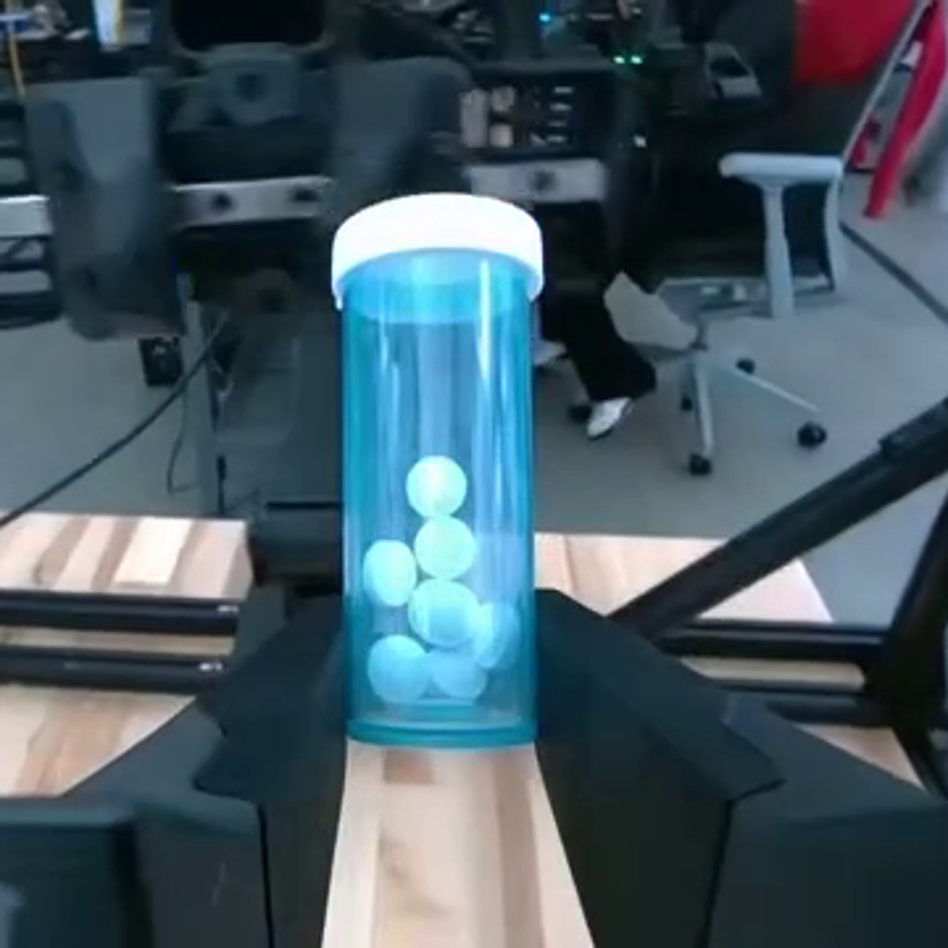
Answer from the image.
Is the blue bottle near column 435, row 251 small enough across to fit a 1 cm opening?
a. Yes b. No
b

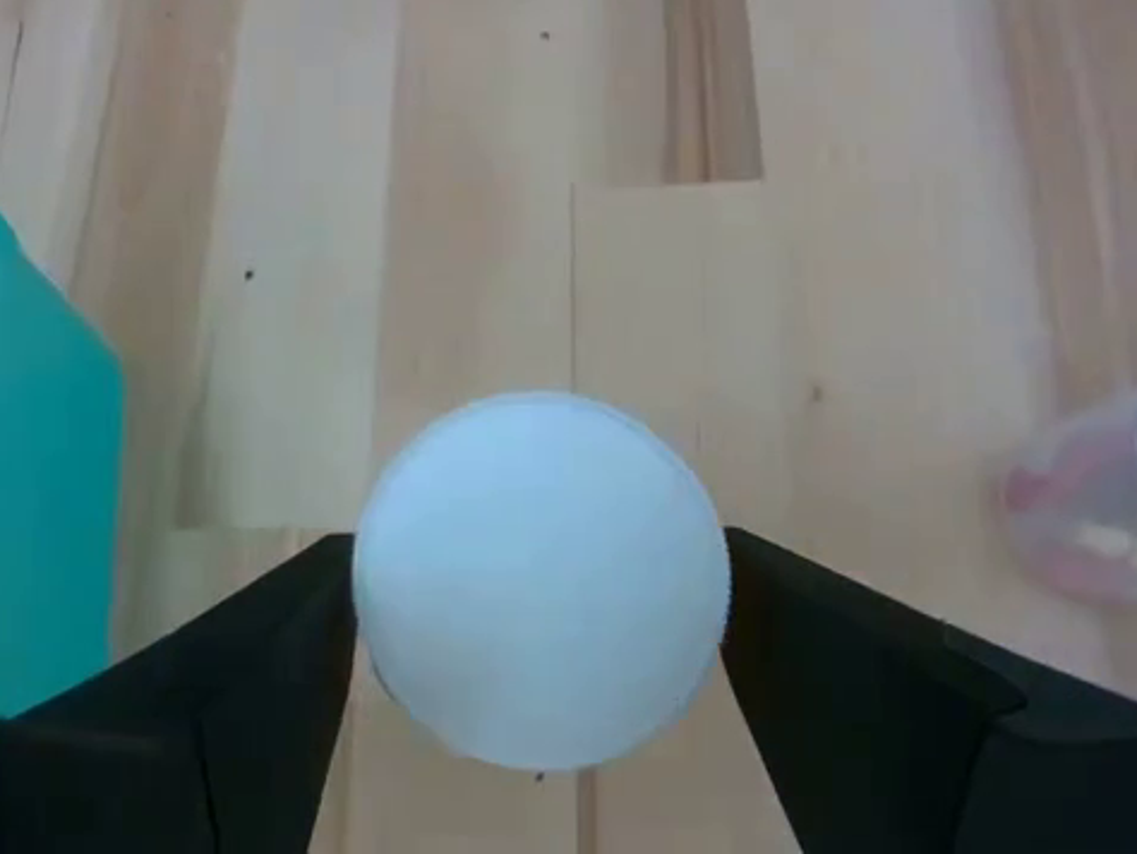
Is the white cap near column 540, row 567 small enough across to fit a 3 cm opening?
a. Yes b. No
b

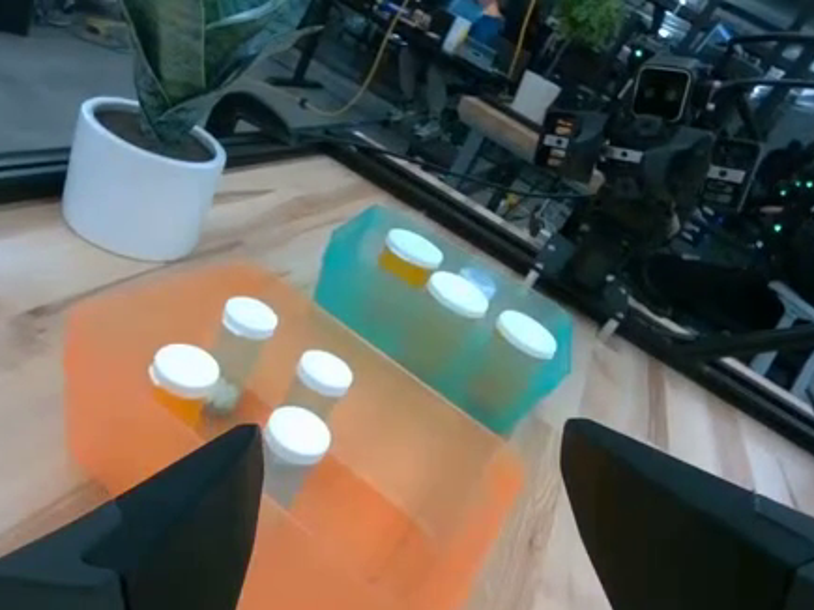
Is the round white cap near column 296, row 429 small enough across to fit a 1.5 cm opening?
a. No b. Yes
a

